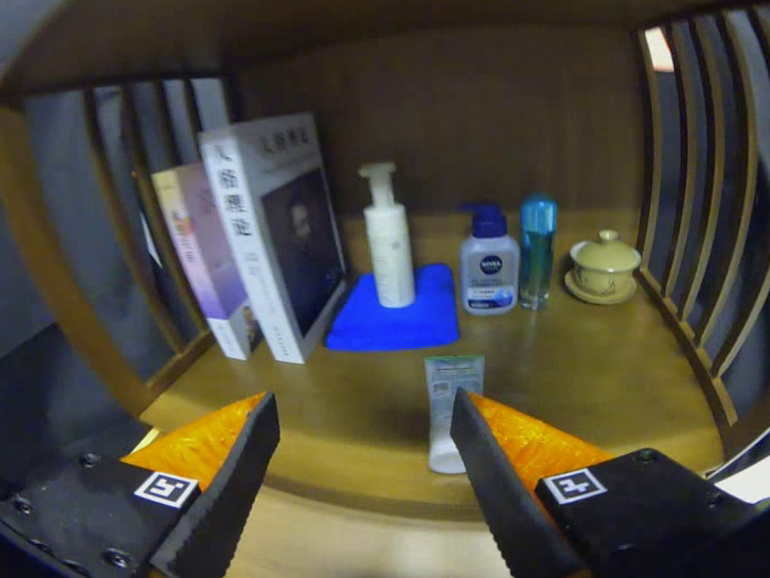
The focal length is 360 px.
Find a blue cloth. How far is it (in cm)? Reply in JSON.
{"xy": [373, 326], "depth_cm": 36.6}
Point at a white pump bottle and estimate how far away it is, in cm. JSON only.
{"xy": [388, 232], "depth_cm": 36.6}
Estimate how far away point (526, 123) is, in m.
0.360
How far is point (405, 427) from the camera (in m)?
0.259
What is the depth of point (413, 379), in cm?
31.2
